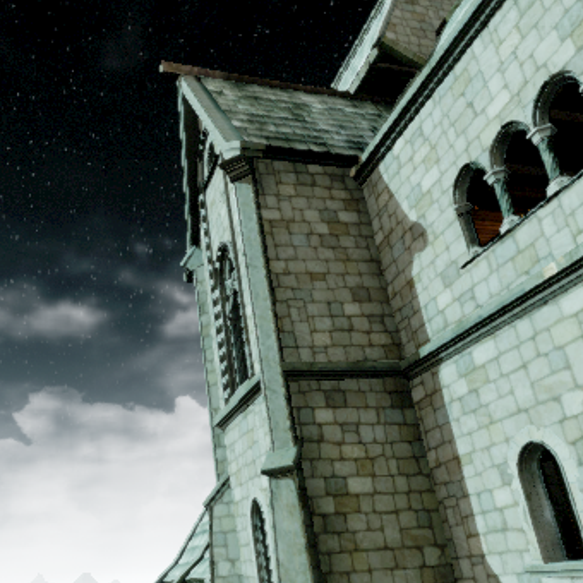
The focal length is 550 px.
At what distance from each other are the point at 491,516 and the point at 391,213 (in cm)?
688

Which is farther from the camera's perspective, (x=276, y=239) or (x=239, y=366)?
(x=239, y=366)

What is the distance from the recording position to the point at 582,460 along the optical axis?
8.61 m

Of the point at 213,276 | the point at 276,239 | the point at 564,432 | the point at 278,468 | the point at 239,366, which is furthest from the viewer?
the point at 213,276

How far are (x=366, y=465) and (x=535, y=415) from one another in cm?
319

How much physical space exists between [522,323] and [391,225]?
4384 mm

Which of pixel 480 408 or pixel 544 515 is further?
pixel 480 408

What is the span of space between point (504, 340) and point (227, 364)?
6601mm

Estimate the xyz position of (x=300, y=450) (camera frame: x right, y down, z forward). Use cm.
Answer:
(16, 308, 1035)

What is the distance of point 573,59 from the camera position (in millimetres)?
9702

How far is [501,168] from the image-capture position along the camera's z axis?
35.6 ft

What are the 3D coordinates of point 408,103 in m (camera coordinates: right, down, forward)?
(2.31, -3.77, 12.97)

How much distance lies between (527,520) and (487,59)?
8055 mm

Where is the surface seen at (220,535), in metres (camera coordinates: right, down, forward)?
(-1.76, 6.13, 12.85)

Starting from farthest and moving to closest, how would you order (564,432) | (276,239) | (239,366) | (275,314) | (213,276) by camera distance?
(213,276)
(239,366)
(276,239)
(275,314)
(564,432)

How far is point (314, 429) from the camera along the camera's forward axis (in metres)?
10.9

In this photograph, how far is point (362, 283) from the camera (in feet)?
43.3

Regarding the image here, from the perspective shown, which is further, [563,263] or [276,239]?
[276,239]

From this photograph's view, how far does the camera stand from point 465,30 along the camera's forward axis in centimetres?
1165

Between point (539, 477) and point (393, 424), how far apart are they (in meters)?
2.90

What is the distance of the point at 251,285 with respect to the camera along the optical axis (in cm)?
1216

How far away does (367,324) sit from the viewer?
1267 cm

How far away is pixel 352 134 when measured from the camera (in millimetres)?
17051
